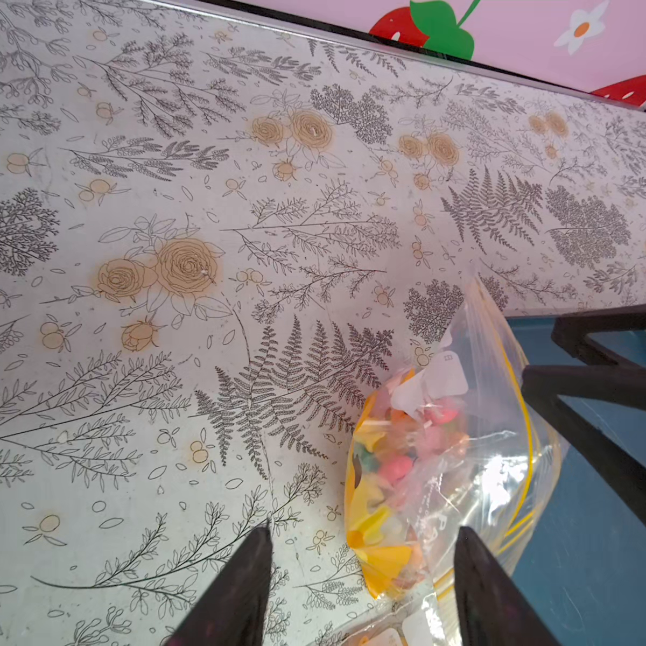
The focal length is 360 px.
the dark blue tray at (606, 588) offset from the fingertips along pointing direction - 11 centimetres
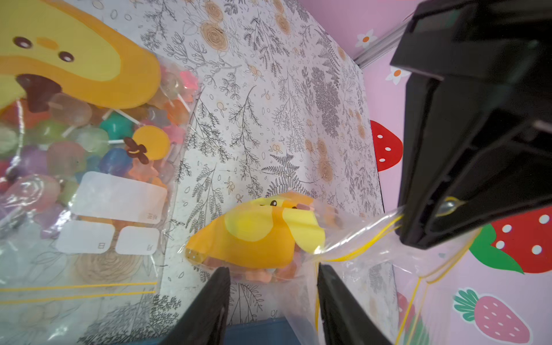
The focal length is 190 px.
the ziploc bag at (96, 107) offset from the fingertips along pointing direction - 8 centimetres
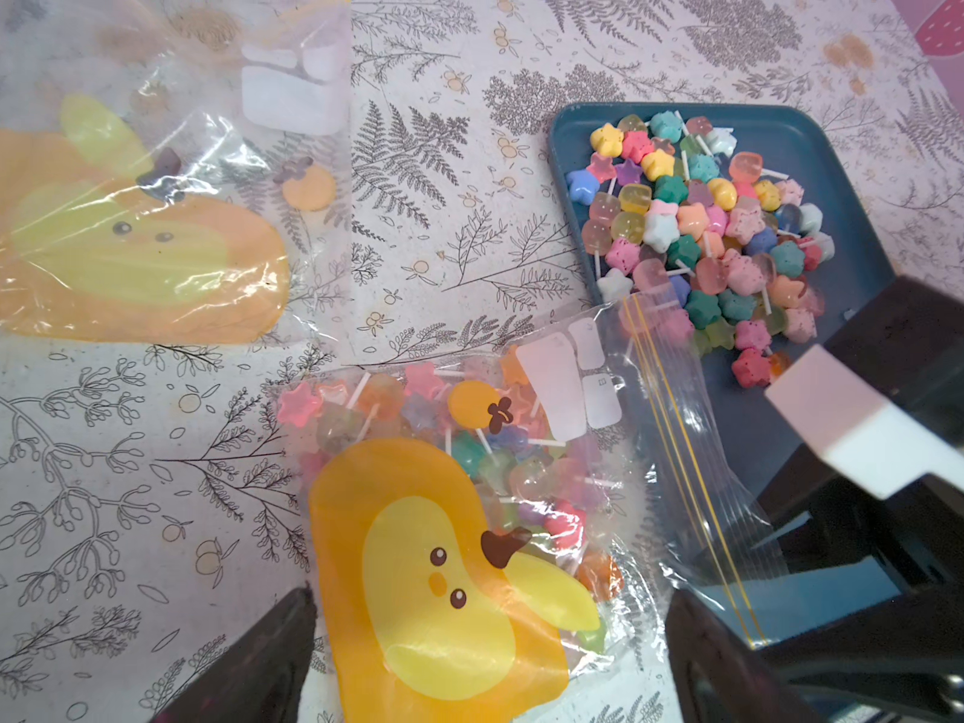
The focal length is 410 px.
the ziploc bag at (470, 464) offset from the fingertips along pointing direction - 9 centimetres
